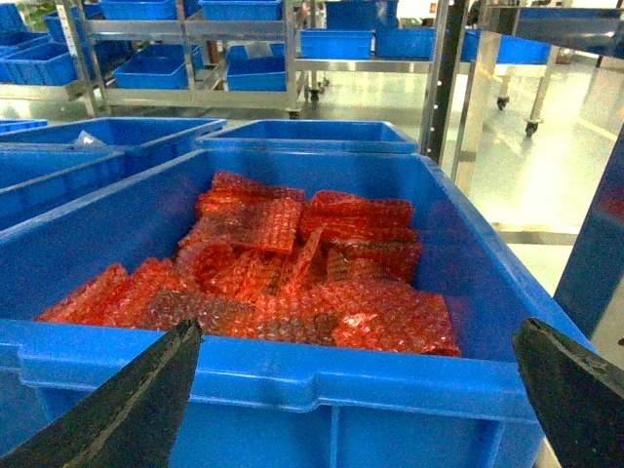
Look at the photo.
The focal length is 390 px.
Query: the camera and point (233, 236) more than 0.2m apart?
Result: Yes.
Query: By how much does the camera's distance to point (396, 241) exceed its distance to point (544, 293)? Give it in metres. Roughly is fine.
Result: 0.29m.
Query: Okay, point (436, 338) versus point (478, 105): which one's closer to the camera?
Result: Point (436, 338).
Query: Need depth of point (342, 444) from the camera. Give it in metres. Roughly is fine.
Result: 0.17m.
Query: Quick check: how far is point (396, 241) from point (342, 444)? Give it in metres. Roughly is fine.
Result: 0.35m.
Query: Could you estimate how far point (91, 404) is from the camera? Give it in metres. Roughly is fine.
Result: 0.07m.
